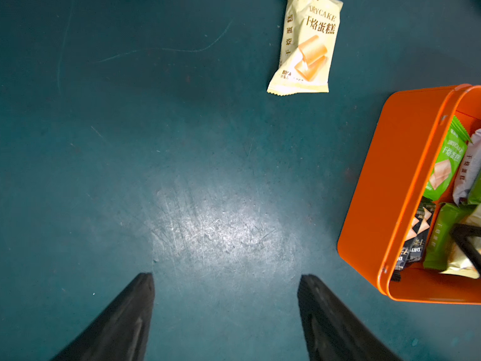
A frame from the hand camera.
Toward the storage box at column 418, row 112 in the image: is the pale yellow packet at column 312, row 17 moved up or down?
down
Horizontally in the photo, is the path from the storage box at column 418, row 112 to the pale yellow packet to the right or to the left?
left
